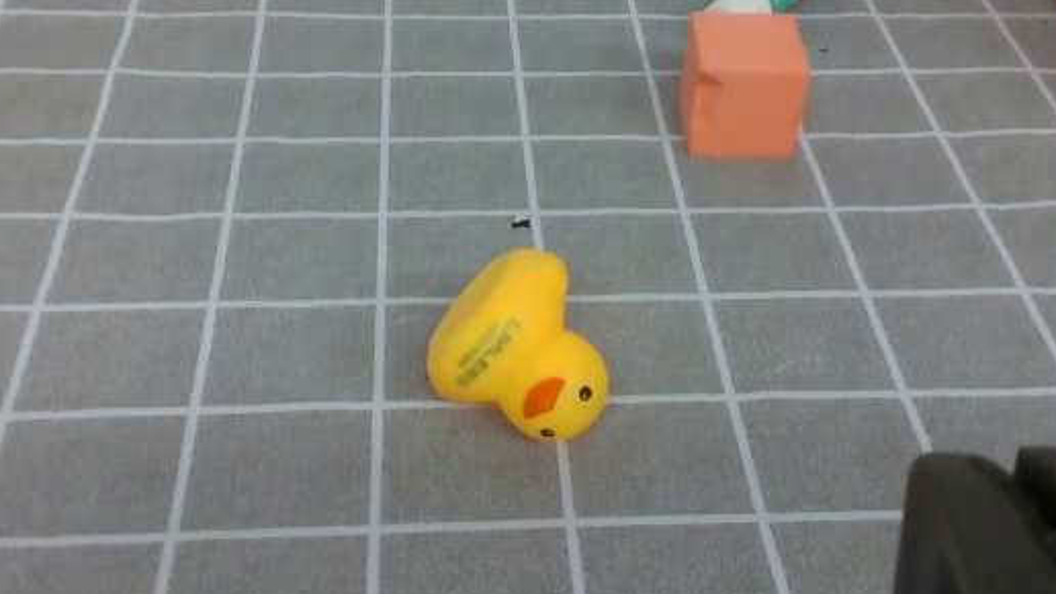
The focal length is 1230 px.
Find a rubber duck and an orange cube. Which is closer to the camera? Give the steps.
Rubber duck: pixel (504, 351), depth ~ 32.6 cm
Orange cube: pixel (743, 89), depth ~ 41.3 cm
Comparison: 32.6 < 41.3
Closer: rubber duck
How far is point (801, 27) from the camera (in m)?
0.495
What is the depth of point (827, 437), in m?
0.338
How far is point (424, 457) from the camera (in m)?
0.330
